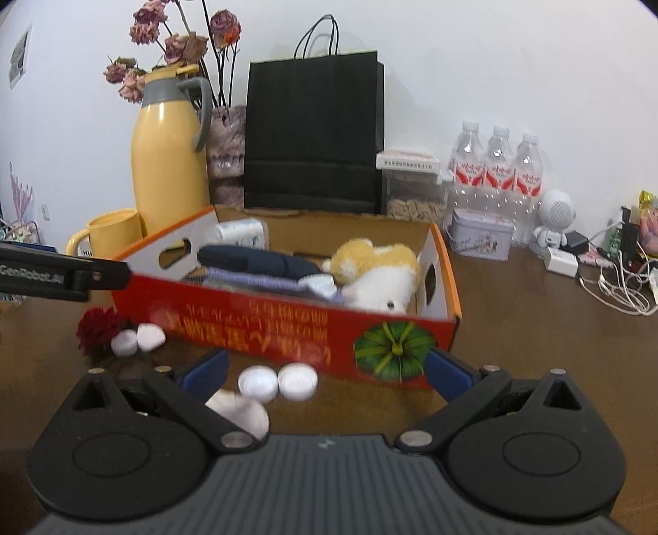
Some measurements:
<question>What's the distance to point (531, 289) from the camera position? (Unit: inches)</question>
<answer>around 14.7 inches</answer>
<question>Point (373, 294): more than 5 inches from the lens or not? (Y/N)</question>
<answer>Y</answer>
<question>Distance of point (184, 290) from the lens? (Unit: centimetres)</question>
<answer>around 22.9 centimetres</answer>
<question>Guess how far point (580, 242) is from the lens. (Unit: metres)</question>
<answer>around 0.468 metres</answer>
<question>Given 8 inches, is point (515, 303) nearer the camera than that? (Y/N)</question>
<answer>N</answer>
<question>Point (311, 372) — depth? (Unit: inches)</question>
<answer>around 8.9 inches</answer>
